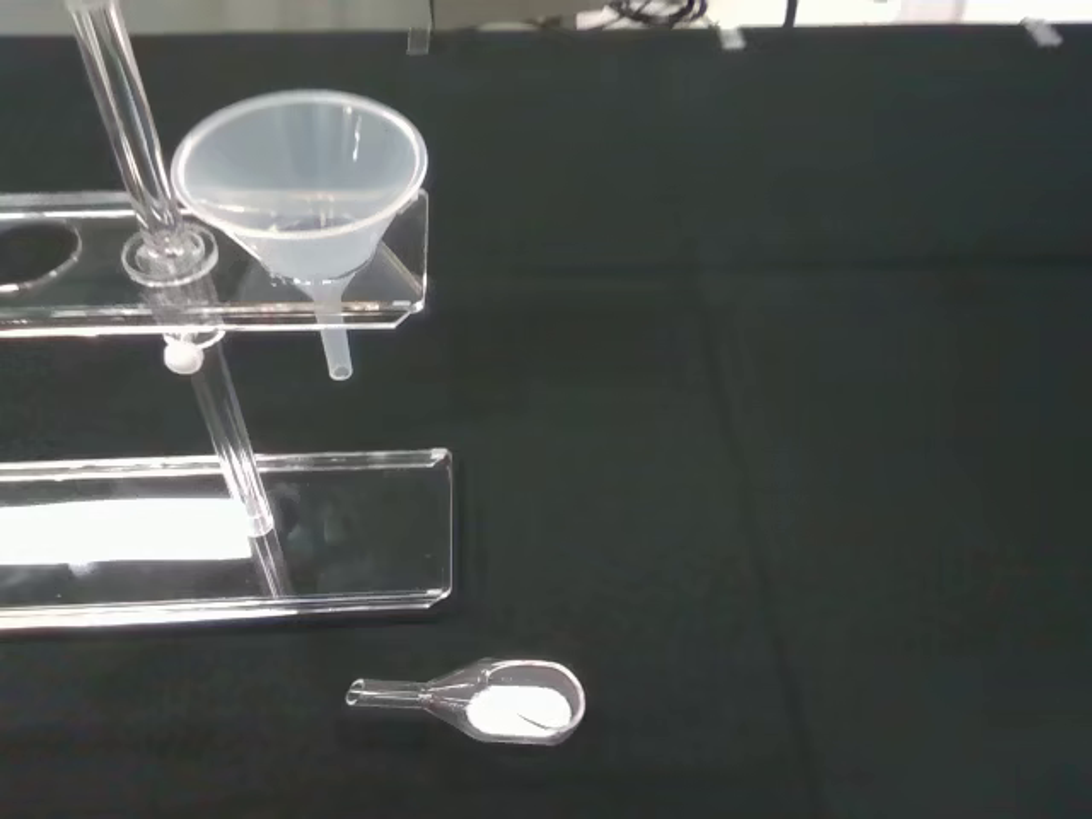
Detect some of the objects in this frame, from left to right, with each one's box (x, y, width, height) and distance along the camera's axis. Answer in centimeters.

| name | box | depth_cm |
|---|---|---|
| clear acrylic rack | [0, 0, 454, 630] | 53.6 |
| clear glass tube | [67, 0, 223, 595] | 39.6 |
| translucent plastic funnel | [172, 90, 255, 290] | 40.3 |
| clear glass scoop | [346, 659, 239, 87] | 46.9 |

